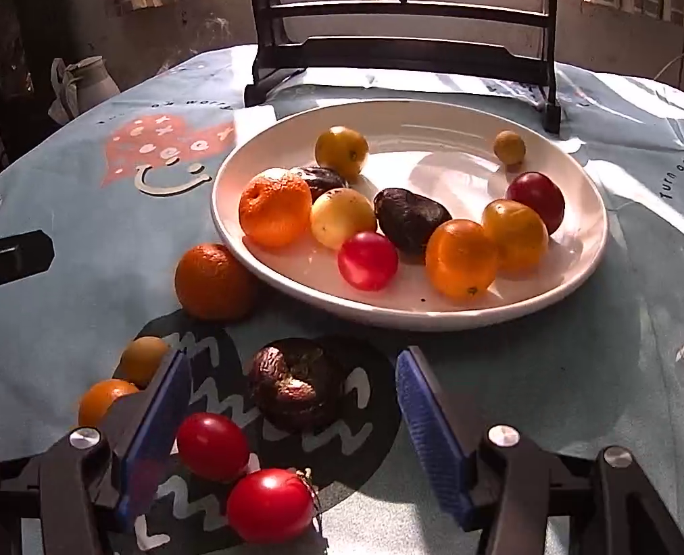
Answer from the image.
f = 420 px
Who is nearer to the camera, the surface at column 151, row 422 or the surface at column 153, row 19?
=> The surface at column 151, row 422
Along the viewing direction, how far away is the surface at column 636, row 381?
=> Approx. 16.7 cm
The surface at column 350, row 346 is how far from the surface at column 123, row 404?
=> Approx. 13.0 cm
